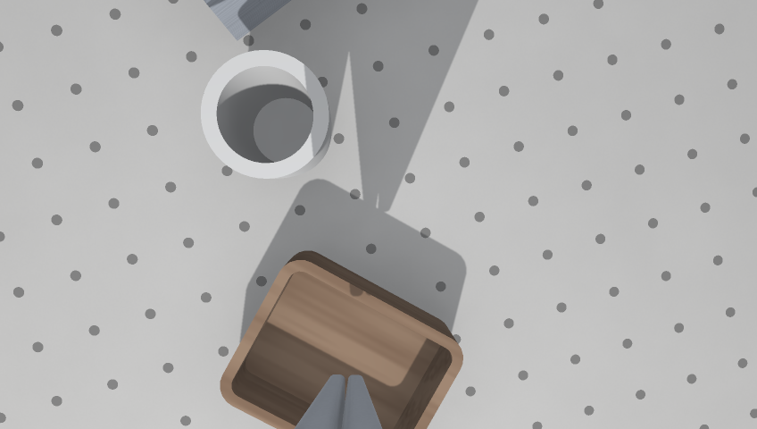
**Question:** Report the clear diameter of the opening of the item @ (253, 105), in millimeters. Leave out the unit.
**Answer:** 31

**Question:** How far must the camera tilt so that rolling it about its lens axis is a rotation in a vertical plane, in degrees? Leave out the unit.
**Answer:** 86

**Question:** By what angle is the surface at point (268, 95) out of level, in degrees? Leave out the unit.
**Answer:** 87

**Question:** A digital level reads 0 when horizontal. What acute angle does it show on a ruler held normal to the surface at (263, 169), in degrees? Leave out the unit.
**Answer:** 90

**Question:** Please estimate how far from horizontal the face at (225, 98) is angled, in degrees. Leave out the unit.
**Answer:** 89

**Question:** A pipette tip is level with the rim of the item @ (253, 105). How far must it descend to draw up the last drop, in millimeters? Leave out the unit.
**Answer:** 45

